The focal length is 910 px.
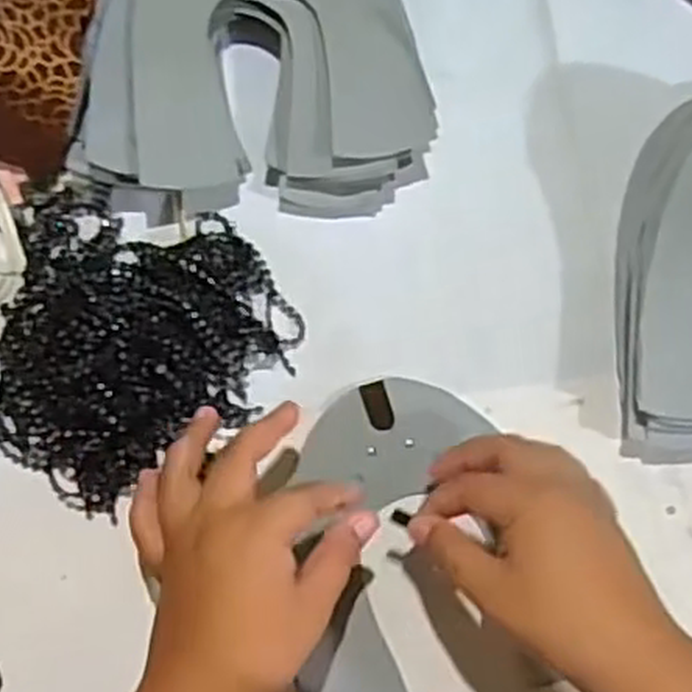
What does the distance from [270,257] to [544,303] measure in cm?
14.7

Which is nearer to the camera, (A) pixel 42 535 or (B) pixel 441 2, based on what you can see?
(A) pixel 42 535

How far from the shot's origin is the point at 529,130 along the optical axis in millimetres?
515

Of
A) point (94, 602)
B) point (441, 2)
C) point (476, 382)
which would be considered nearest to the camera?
point (94, 602)

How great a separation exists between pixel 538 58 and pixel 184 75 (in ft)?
0.655

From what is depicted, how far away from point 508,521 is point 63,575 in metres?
0.216

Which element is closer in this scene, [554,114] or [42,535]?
[42,535]

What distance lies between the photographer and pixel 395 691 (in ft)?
1.392

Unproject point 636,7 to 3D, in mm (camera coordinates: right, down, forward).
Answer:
(165, -193, 538)

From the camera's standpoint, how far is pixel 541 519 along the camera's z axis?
0.369 meters

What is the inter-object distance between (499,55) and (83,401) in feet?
0.993

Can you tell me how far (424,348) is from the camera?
1.577ft

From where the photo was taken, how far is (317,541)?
15.03 inches

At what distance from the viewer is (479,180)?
0.504 metres

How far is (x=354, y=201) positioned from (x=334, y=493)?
0.552 ft

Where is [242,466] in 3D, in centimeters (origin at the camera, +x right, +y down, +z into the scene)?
(-4.4, 5.2, 38.6)

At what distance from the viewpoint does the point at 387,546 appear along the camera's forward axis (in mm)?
445

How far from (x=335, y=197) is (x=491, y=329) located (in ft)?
0.356

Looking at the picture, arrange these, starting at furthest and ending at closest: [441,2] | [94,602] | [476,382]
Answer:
[441,2]
[476,382]
[94,602]

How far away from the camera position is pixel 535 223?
49.7cm

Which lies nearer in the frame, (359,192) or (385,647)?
(385,647)

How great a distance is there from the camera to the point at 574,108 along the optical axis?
51.9 centimetres

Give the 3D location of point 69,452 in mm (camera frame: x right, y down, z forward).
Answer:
(-135, 52, 437)
